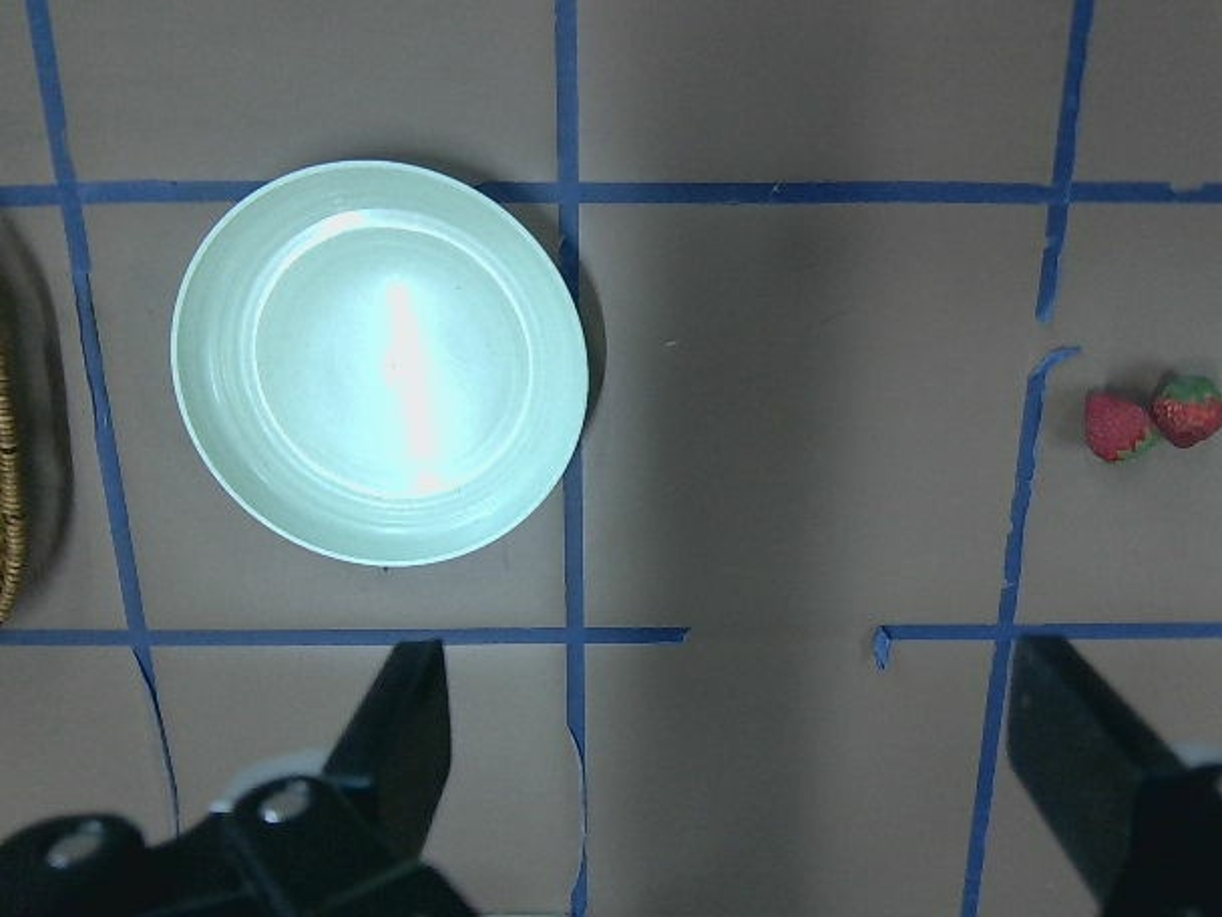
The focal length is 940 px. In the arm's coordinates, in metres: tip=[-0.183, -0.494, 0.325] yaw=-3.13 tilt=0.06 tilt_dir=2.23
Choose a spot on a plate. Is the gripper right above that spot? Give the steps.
Plate: at (382, 379)
Where the gripper would land: (672, 344)
Gap right in the image ≈ -0.145 m
Gap up in the image ≈ -0.014 m
Image right, in the arm's axes = (cos(yaw), sin(yaw)) = (cos(-3.13), sin(-3.13)) = (-1.000, -0.012)
Image up, in the arm's axes = (-sin(yaw), cos(yaw)) = (0.012, -1.000)
Move = gap right × image right + gap up × image up = -0.145 × (-1.000, -0.012) + (-0.014) × (0.012, -1.000) = (0.145, 0.016) m
Target = tip + move = (-0.183, -0.494) + (0.145, 0.016) = (-0.038, -0.478) m
Distance to move = √(0.145² + 0.016²) = 0.146 m
Lined up (within 0.02 m)? 0.146 ≥ 0.02, so no
